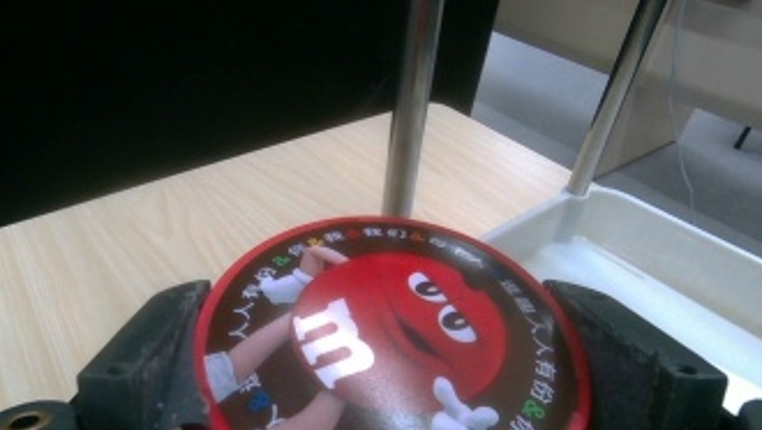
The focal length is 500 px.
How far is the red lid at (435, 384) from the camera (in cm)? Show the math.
True size ≈ 6.0 cm
Opposite edges: (202, 384), (587, 384)
Size in the image = 587 - 202 = 385 px
Depth = focal length · true size / size in the image = 500 · 6.0 / 385 = 7.8 cm
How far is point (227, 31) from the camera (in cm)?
87.3
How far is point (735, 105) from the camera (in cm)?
126.1
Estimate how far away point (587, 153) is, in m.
0.300
